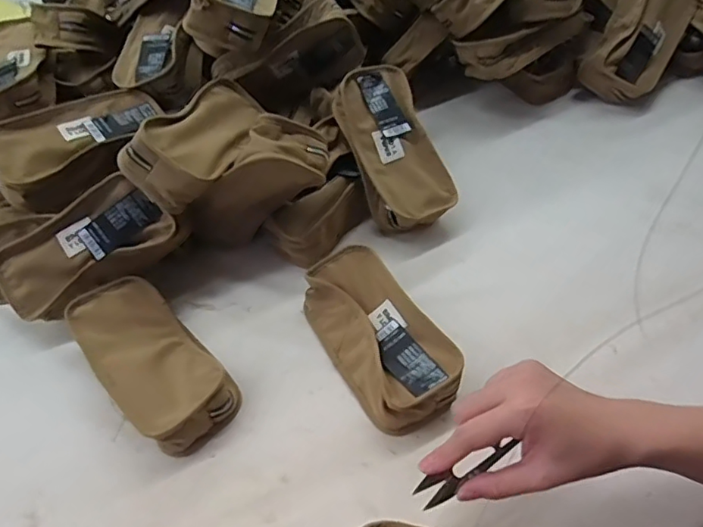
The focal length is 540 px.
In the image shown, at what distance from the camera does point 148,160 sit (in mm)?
501

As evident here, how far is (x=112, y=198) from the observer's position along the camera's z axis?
524mm

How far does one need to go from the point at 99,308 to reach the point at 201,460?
0.18m

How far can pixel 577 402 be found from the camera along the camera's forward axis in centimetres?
35.5

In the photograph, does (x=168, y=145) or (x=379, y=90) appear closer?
(x=168, y=145)

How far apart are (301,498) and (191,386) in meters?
0.14

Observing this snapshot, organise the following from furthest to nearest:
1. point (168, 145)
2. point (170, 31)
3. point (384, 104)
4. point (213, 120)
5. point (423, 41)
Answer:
point (423, 41)
point (170, 31)
point (384, 104)
point (213, 120)
point (168, 145)

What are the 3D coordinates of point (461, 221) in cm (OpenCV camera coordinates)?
(12.8, -4.9, 62.5)

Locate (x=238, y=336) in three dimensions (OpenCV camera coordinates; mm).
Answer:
(-117, 76, 552)

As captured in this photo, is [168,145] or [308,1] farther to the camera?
[308,1]

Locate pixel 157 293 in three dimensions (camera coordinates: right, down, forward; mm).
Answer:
(-202, 31, 552)

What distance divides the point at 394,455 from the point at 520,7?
1.864 ft

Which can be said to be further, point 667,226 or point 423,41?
point 423,41

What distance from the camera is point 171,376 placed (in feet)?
1.59

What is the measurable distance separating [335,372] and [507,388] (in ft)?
0.65

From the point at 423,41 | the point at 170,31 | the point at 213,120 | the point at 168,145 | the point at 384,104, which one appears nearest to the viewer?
the point at 168,145

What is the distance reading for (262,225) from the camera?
0.61m

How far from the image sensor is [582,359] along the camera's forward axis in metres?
0.51

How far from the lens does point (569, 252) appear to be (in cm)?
59.1

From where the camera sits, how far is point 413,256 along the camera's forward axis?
1.998 feet

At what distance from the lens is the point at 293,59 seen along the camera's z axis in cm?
66.7

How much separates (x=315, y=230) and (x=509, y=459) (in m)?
0.31

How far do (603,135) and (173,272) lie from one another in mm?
583
